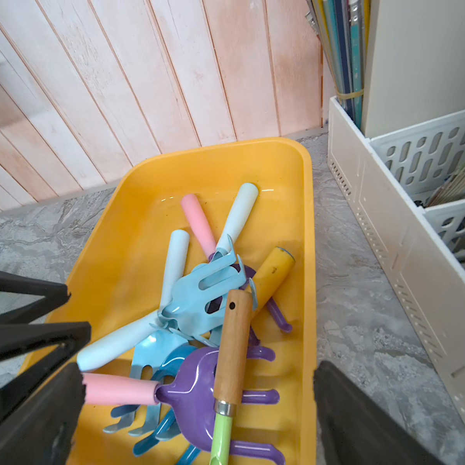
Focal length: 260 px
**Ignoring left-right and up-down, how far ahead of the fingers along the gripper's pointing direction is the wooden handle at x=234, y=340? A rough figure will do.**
Close to 4 inches.

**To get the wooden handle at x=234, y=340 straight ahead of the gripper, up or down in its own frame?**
It's down.

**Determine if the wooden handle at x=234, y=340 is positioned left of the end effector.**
no

